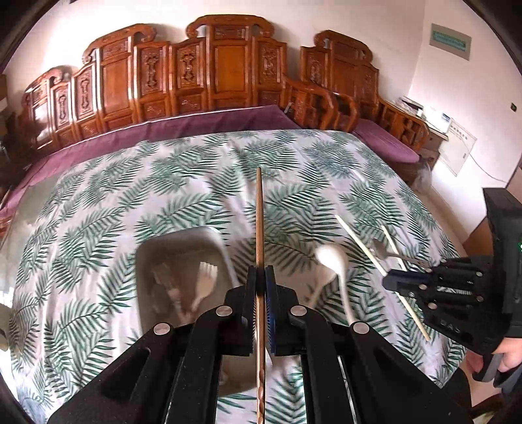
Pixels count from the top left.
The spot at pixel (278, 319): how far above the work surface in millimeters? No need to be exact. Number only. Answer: 176
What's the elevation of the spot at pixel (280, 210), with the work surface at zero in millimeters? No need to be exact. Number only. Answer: 0
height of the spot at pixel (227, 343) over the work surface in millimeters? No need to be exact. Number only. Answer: 180
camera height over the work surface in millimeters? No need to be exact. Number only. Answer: 262
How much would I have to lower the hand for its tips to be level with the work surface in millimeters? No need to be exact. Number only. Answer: 141
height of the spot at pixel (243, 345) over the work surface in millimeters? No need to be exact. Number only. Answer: 181
